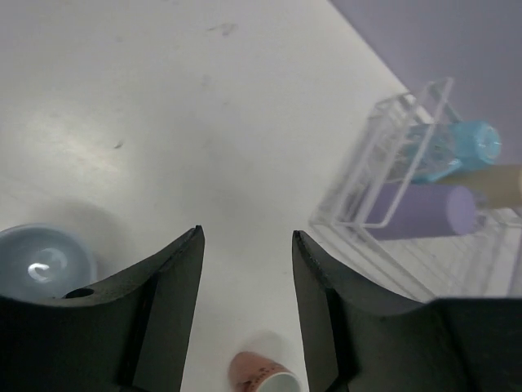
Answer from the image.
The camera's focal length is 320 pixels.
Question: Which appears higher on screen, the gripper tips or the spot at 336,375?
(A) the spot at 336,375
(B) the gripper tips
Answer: B

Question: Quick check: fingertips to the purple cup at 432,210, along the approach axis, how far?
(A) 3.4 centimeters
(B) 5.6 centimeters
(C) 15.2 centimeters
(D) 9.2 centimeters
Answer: C

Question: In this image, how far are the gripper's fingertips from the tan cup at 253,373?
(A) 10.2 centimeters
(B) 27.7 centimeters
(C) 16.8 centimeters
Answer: B

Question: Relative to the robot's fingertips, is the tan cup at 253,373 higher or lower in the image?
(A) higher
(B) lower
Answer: B

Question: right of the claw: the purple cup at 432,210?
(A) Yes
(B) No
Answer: A

